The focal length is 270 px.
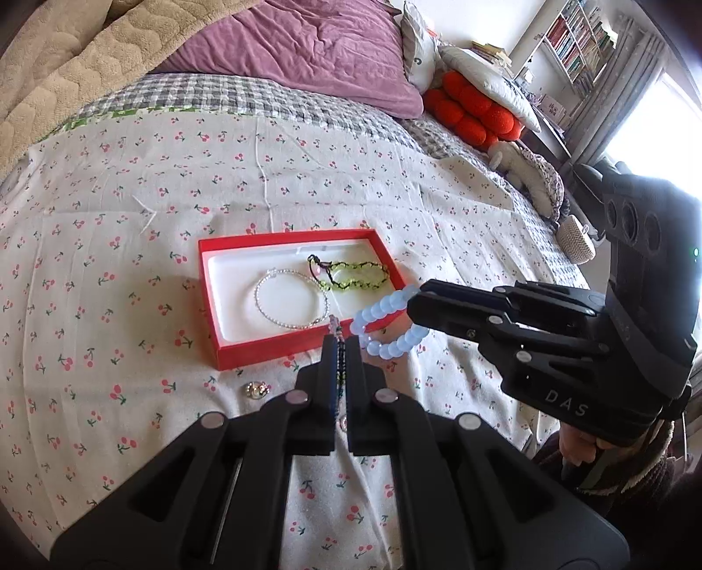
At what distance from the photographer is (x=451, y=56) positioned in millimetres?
699

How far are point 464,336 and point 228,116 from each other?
1.352 feet

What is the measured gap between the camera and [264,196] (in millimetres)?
320

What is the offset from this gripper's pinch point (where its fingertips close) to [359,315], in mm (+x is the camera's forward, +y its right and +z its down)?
(41, 13, -10)

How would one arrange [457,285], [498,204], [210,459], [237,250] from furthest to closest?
[498,204]
[237,250]
[457,285]
[210,459]

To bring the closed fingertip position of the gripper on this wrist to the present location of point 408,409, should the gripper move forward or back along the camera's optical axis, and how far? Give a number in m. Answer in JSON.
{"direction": "back", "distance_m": 0.061}

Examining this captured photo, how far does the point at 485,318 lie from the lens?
4.50 inches

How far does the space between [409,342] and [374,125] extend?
1.739 ft

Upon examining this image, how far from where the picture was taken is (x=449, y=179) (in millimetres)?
554

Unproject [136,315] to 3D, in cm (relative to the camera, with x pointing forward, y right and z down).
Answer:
(17.9, -17.0, 3.3)

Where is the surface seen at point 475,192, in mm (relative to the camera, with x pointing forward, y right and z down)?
(557, 321, -198)

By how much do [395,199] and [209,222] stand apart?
0.976 feet

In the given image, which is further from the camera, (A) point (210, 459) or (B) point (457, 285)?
(B) point (457, 285)

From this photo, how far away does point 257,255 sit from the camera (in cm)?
22.5

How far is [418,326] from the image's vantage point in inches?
5.82

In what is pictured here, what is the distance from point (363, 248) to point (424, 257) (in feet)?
0.432

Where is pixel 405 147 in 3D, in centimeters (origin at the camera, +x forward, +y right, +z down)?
(51.7, 14.0, -27.6)

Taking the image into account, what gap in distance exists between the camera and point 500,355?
0.095m

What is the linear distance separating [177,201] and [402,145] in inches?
19.10

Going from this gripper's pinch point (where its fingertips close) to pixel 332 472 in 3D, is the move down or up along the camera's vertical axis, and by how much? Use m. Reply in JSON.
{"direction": "down", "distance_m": 0.124}

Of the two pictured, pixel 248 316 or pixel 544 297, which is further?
pixel 248 316

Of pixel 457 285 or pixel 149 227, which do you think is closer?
pixel 457 285

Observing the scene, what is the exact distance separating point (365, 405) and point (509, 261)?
0.519 m

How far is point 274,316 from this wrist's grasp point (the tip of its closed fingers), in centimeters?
9.0

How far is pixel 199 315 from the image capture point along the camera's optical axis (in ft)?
0.686

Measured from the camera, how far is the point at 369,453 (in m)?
0.065

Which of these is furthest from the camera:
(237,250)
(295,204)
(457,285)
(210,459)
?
(295,204)
